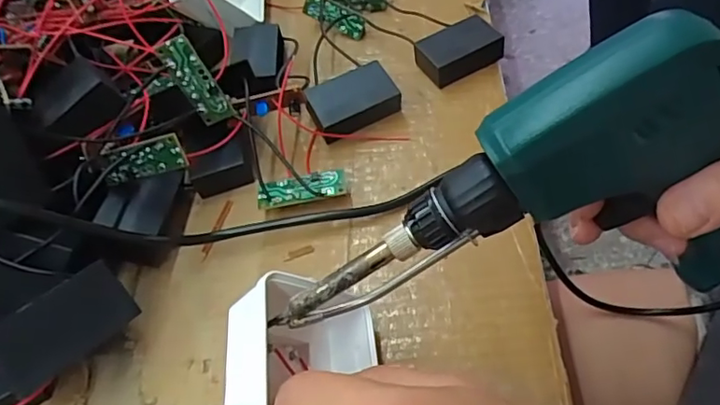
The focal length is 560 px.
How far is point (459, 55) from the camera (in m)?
0.33
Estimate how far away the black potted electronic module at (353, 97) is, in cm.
31.6
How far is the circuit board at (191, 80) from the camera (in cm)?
27.0
